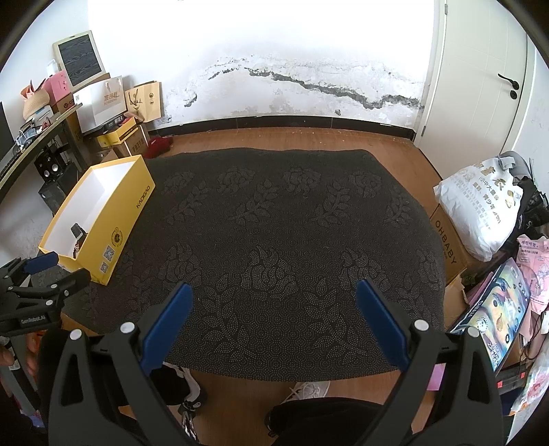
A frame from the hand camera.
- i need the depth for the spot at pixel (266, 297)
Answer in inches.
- About 12.6 inches.
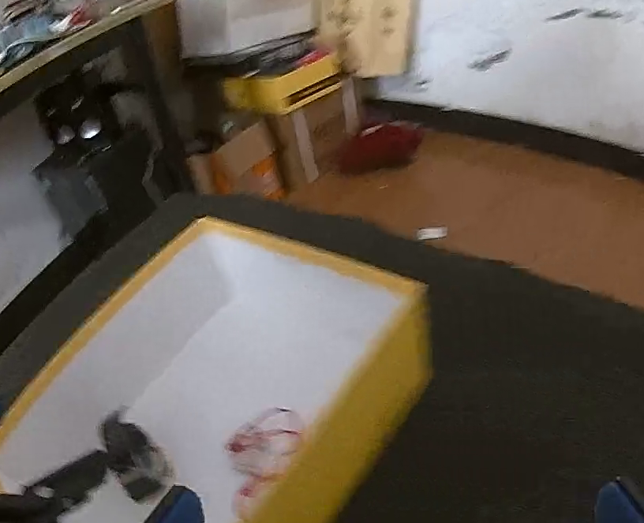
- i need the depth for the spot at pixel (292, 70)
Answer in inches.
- About 51.3 inches.
